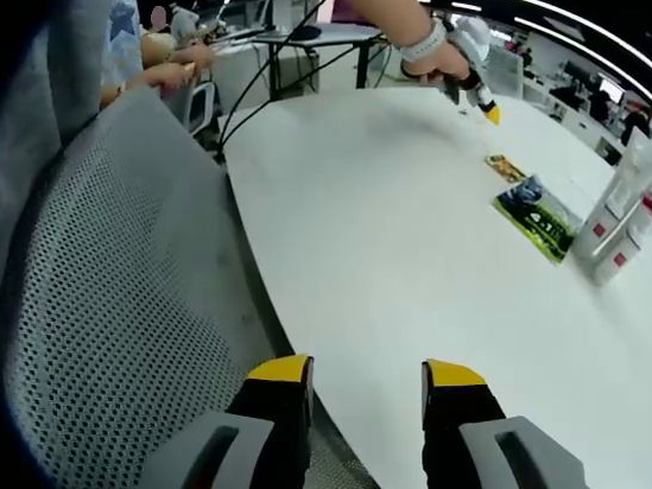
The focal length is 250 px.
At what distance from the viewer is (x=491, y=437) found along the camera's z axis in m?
0.042

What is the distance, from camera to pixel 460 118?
0.428 meters

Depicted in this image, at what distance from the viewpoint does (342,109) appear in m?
0.418

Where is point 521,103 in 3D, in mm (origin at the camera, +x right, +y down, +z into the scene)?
(758, -577, 656)

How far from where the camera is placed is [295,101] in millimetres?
455

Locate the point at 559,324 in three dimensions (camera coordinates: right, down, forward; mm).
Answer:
(218, 78, 151)

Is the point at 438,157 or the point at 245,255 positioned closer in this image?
the point at 245,255

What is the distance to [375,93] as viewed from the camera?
1.615ft

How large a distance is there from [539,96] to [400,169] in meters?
2.400

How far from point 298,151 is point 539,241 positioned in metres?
0.325

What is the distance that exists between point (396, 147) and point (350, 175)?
0.098 meters

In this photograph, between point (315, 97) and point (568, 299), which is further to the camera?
point (315, 97)

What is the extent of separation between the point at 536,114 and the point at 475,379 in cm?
104.4

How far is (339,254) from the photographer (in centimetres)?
21.3

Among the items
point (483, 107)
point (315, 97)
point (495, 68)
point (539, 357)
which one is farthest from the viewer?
point (495, 68)

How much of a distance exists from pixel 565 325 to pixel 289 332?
256 millimetres

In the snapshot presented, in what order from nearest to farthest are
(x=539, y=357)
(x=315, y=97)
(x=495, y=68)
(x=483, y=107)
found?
1. (x=539, y=357)
2. (x=483, y=107)
3. (x=315, y=97)
4. (x=495, y=68)

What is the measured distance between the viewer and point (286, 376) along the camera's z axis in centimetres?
8.7

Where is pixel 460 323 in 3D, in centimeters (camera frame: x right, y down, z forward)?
(10.2, 6.2, 16.8)

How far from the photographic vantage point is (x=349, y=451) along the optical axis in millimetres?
121

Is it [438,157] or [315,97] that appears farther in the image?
[315,97]

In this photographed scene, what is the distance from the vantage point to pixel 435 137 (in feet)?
1.173

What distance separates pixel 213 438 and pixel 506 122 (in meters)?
0.727
